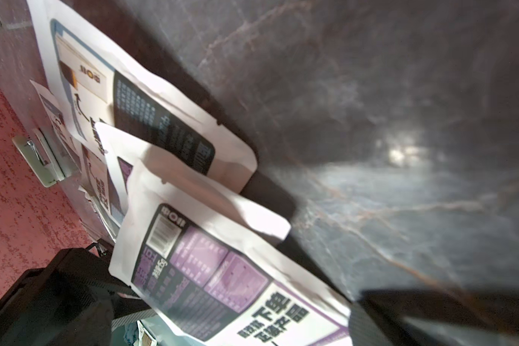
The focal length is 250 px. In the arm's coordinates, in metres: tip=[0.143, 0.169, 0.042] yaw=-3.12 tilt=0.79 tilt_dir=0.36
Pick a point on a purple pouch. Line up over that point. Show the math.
Purple pouch: pixel (214, 287)
Where the gripper would land: (253, 287)
Error right in the image ≈ -0.014 m
Error up in the image ≈ -0.009 m
Image right, in the arm's axes = (cos(yaw), sin(yaw)) = (cos(-3.12), sin(-3.12)) = (-1.000, -0.022)
Image up, in the arm's axes = (-sin(yaw), cos(yaw)) = (0.022, -1.000)
Move = error right * image right + error up * image up = -0.014 * (-1.000, -0.022) + (-0.009) * (0.022, -1.000) = (0.014, 0.009) m
New position = tip + move = (0.143, 0.169) + (0.014, 0.009) = (0.157, 0.178) m
Distance to move = sqrt(0.014^2 + 0.009^2) = 0.017 m
Lined up already (within 0.02 m)? 0.017 < 0.02, so yes
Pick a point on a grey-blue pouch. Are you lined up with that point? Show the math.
Grey-blue pouch: pixel (143, 107)
Where the gripper would land: (253, 287)
Error right in the image ≈ -0.071 m
Error up in the image ≈ 0.048 m
Image right, in the arm's axes = (cos(yaw), sin(yaw)) = (cos(-3.12), sin(-3.12)) = (-1.000, -0.022)
Image up, in the arm's axes = (-sin(yaw), cos(yaw)) = (0.022, -1.000)
Move = error right * image right + error up * image up = -0.071 * (-1.000, -0.022) + 0.048 * (0.022, -1.000) = (0.072, -0.046) m
New position = tip + move = (0.143, 0.169) + (0.072, -0.046) = (0.215, 0.123) m
Distance to move = sqrt(0.072^2 + (-0.046)^2) = 0.085 m
Lined up (within 0.02 m)? 0.085 >= 0.02, so no
